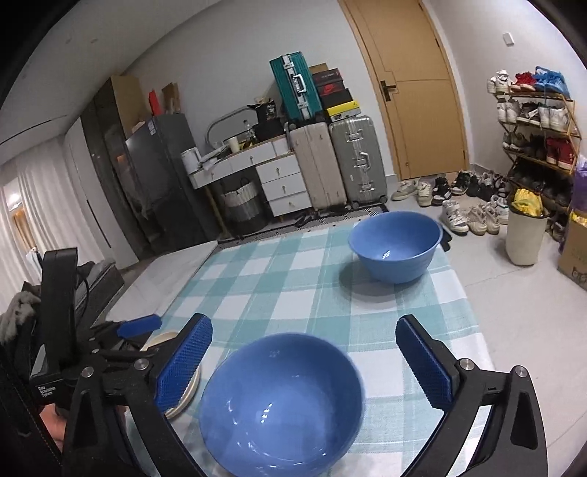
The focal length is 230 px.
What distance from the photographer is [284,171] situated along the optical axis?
1719 millimetres

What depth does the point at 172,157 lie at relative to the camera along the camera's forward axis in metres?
1.702

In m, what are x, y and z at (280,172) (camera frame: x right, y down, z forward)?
(-0.189, -0.664, 1.727)

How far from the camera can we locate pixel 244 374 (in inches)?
9.09

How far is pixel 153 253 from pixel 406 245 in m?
2.897

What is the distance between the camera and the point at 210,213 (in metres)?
2.151

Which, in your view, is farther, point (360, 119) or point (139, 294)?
point (360, 119)

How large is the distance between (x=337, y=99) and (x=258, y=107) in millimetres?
638

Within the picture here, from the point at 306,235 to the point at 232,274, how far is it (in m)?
0.238

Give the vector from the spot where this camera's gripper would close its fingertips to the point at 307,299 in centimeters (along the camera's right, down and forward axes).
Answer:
(0.6, 4.9, 29.7)

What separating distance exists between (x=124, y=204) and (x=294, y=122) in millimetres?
2195

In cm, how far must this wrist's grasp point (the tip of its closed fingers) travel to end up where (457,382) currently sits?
9.1

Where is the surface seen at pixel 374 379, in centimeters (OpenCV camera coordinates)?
(9.2, 16.1, 24.8)

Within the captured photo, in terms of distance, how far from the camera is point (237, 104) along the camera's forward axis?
1.808m

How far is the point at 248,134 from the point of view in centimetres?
164.8

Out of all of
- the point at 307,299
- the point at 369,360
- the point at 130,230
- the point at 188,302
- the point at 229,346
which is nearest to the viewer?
the point at 369,360

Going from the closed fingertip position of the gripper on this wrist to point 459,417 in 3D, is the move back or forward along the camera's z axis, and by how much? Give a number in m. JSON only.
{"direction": "back", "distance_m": 0.089}

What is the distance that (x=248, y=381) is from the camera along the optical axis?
231 mm

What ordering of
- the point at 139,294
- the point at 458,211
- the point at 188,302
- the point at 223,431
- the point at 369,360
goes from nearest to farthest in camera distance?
the point at 223,431
the point at 369,360
the point at 188,302
the point at 139,294
the point at 458,211

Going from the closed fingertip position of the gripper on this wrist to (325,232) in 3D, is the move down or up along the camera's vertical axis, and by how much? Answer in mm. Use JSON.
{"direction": "up", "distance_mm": 99}

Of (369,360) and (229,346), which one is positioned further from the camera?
(229,346)

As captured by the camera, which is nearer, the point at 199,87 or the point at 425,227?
the point at 425,227

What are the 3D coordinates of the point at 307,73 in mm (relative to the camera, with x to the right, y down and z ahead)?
(34, -1381, 1309)

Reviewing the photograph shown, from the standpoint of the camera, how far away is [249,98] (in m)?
1.777

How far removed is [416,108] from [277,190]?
5.290 ft

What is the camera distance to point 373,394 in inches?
9.08

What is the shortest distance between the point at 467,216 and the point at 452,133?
1332 mm
